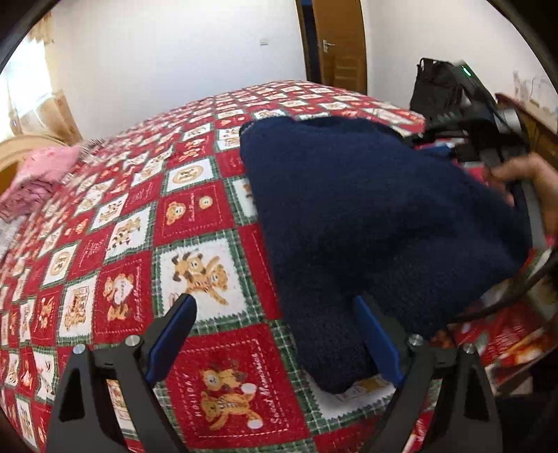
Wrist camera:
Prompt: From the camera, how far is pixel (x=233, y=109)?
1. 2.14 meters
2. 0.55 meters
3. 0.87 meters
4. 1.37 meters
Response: 2.

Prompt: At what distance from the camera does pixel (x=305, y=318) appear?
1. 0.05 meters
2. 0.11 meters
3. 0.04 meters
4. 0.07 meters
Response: 2.

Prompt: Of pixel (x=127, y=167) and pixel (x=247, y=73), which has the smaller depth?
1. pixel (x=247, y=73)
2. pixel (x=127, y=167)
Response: 2.

